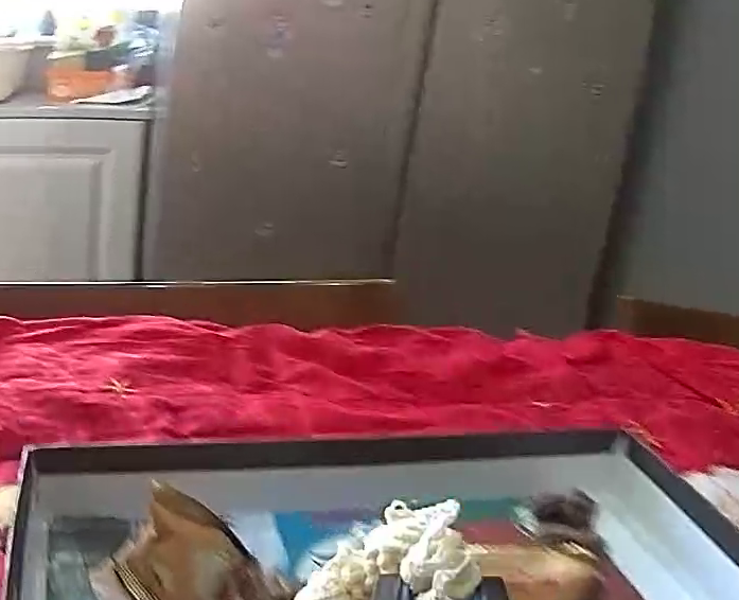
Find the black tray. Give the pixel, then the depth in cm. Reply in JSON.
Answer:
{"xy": [332, 450], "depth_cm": 37.2}

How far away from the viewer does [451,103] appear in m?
1.410

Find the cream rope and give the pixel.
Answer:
(416, 567)

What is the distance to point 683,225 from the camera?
147.0 centimetres

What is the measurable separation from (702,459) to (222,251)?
104.0 centimetres

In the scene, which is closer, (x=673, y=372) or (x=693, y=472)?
(x=693, y=472)

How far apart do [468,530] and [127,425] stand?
196mm

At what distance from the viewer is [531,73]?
4.711ft

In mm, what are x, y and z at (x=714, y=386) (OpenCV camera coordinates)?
(282, 66, 603)

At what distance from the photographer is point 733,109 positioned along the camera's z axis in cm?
135.6

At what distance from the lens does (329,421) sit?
1.516 feet

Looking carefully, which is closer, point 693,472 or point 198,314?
point 693,472

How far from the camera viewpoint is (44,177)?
1569 millimetres

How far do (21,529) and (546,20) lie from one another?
4.477 feet

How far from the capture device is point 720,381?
2.028 ft

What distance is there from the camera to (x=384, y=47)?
1342 millimetres

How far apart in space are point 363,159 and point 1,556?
1.160m

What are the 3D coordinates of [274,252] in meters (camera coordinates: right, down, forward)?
(-0.171, -0.086, 1.411)

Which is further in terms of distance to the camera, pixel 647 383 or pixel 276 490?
pixel 647 383
